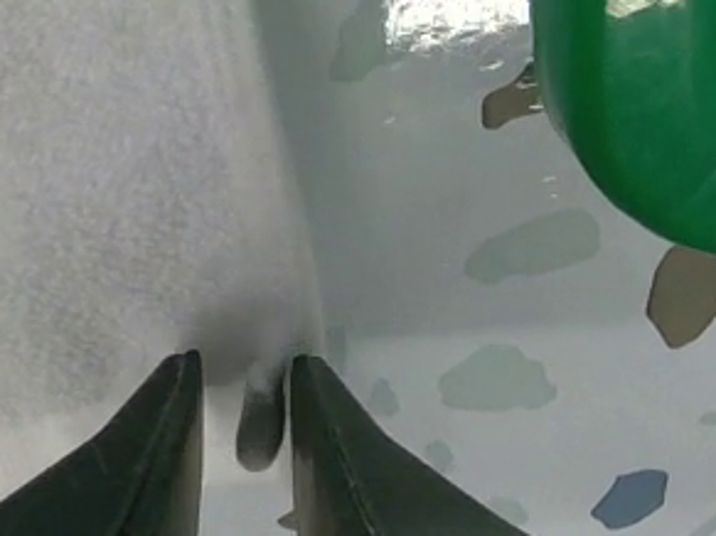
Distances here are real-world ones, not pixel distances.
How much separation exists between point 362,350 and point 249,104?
48 millimetres

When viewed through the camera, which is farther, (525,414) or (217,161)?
(525,414)

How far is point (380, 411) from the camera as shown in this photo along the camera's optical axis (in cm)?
17.0

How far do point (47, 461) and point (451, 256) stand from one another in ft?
0.250

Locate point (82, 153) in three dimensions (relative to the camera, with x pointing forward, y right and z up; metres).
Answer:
(0.135, -0.039, 0.016)

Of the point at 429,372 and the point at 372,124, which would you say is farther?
the point at 429,372

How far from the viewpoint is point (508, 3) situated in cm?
13.4

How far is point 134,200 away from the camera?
5.50 inches

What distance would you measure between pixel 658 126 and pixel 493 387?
9.8 cm

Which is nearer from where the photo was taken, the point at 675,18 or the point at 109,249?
the point at 675,18

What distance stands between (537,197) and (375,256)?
1.03 inches

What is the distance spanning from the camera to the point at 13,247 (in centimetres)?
14.1

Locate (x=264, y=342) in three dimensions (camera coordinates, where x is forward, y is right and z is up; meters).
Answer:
(0.155, -0.015, -0.012)

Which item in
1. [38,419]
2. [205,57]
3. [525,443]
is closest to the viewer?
[205,57]

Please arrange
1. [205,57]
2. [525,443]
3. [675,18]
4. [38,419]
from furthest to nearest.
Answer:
[525,443], [38,419], [205,57], [675,18]

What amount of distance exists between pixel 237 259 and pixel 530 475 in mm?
71

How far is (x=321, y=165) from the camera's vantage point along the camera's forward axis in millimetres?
144

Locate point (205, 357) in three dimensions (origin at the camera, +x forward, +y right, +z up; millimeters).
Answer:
(155, -25, -14)

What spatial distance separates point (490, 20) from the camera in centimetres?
13.5

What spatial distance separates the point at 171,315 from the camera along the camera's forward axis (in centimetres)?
15.0

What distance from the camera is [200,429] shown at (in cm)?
12.5

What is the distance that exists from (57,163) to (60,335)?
2.9cm

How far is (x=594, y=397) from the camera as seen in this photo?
17.2 centimetres
